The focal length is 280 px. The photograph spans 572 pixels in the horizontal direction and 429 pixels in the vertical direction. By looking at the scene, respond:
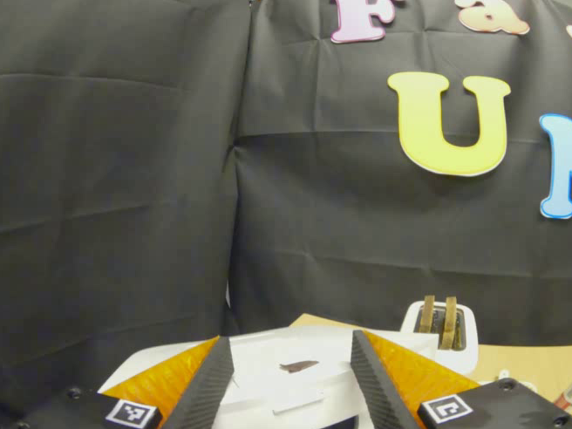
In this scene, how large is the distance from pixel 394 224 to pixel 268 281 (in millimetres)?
484

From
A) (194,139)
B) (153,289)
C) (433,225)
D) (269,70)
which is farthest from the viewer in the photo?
(269,70)

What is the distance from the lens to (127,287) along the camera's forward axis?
0.68 meters

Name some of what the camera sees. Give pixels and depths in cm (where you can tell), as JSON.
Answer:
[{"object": "white rice cooker", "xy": [289, 376]}, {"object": "toaster", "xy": [441, 328], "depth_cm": 36.2}]

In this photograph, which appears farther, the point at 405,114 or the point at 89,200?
the point at 405,114

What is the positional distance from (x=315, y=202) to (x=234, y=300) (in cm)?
54.8

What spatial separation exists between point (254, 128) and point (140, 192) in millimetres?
476

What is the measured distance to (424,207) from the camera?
2.233 ft

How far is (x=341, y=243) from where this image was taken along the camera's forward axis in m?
0.81

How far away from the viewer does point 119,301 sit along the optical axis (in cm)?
65.7

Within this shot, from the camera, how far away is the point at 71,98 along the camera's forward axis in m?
0.49

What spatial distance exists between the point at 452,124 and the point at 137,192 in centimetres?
89.1

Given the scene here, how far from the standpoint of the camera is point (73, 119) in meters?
0.51

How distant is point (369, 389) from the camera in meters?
0.10

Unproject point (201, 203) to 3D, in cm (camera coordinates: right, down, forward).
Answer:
(-27.8, -4.1, 88.9)

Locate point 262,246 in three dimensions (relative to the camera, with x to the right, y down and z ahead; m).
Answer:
(-0.082, 0.124, 0.945)

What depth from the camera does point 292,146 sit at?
88.1 centimetres

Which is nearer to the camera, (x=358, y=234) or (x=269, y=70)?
(x=358, y=234)
